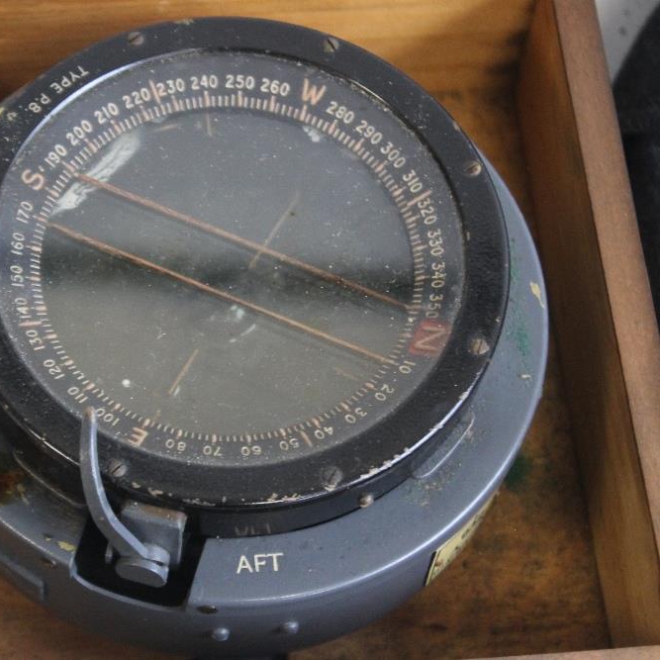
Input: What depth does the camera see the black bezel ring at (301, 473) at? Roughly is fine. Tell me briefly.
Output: 52 centimetres or so.
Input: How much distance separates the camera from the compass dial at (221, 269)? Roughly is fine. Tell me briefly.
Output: Maybe 55 centimetres.
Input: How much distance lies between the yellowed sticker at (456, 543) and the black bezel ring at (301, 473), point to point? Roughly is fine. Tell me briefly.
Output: That's roughly 5 centimetres.
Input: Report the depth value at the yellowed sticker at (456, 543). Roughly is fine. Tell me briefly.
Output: 56 centimetres, roughly.
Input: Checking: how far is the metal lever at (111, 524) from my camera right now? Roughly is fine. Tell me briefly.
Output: 51 centimetres from the camera.
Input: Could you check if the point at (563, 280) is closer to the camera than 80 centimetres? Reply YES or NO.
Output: YES
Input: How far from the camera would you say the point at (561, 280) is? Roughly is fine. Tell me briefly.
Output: Approximately 61 centimetres.
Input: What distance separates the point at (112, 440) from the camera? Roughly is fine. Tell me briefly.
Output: The point at (112, 440) sits about 53 centimetres away.
